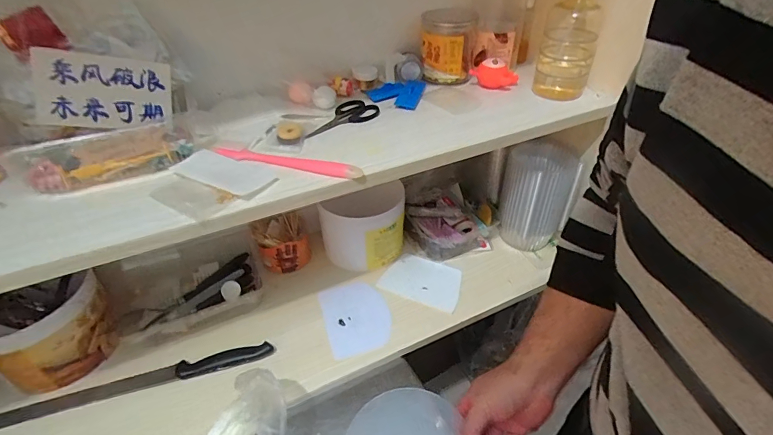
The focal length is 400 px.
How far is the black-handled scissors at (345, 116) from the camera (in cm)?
53.0
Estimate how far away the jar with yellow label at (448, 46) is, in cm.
60.5
